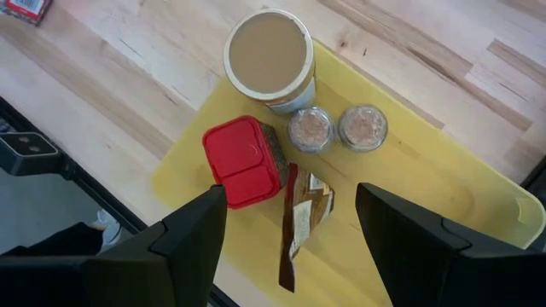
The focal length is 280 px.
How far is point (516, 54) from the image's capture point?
24.7 cm

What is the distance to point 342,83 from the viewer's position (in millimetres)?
274

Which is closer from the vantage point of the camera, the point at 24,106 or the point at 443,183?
the point at 443,183

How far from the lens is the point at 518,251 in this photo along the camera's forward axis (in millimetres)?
61

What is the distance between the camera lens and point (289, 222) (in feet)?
0.554

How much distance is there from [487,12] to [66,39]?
0.455 metres

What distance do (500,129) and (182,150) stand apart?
291 millimetres

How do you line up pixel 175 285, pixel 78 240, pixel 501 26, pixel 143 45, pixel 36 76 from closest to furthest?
pixel 175 285 < pixel 501 26 < pixel 143 45 < pixel 36 76 < pixel 78 240

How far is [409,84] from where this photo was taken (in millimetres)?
264

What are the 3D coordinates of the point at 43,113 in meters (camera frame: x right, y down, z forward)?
(-0.284, -0.048, 0.344)

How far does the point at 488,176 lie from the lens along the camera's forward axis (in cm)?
20.2

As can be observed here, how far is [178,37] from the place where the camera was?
1.010 feet

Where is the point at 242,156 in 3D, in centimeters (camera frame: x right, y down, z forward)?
(-2.1, 0.3, 20.9)

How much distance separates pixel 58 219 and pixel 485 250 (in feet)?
5.578

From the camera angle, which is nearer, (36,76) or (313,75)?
(313,75)

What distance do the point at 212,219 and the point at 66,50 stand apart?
371 millimetres

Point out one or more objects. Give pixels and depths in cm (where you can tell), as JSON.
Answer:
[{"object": "red-lidded box", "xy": [243, 162], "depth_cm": 20.9}, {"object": "brown wrapper", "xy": [304, 212]}, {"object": "round tub", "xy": [269, 55], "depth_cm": 17.7}, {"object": "yellow tray", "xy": [426, 188], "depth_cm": 26.2}]

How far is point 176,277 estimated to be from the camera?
6.2 cm
